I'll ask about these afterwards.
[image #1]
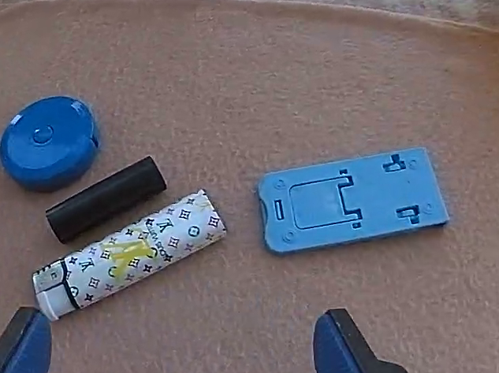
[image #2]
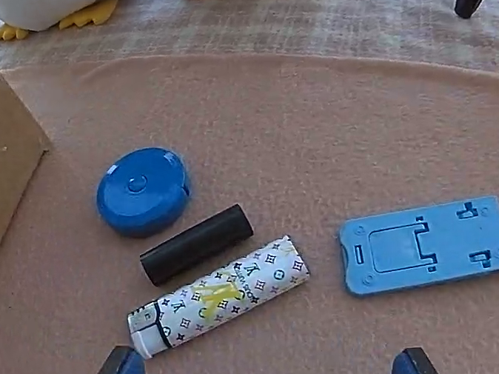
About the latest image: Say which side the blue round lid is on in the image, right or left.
Left
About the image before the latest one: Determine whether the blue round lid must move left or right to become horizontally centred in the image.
Right
